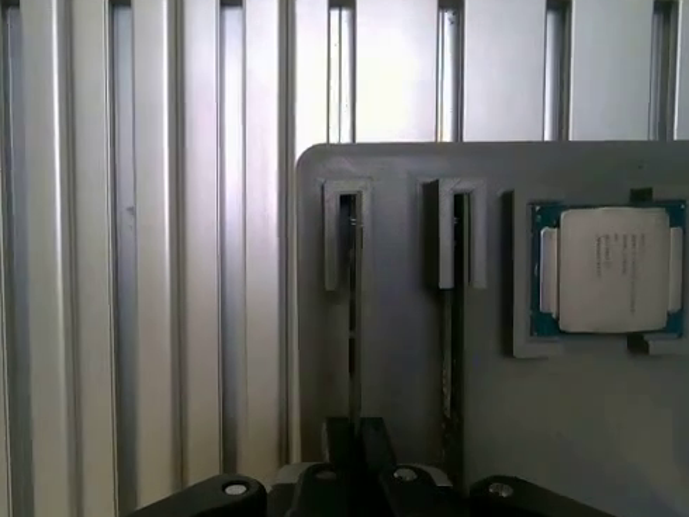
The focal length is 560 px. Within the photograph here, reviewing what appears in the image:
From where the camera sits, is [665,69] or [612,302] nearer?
[612,302]

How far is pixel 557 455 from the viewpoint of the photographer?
8.11 inches

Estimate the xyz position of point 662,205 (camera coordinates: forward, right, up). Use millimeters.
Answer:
(194, 108, 18)

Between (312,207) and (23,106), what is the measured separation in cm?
11.4

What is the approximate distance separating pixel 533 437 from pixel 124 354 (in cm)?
15.5

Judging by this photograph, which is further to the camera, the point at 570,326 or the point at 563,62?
the point at 563,62

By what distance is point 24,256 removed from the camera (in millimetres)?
198

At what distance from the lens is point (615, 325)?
7.54 inches

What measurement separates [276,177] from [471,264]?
7.7 cm

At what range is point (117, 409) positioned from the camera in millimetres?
202

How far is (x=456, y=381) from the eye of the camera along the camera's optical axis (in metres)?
0.19

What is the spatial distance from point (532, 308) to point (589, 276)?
2.1 cm

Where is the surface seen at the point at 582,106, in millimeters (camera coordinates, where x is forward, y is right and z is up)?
(209, 88, 56)

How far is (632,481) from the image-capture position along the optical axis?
8.21 inches

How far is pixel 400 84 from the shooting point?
20.4 centimetres

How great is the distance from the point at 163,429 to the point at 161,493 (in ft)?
0.08

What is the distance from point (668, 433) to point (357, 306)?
0.12m

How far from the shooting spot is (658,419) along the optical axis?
208 millimetres

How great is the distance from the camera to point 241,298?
0.21m

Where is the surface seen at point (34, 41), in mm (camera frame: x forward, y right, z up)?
(194, -113, 79)
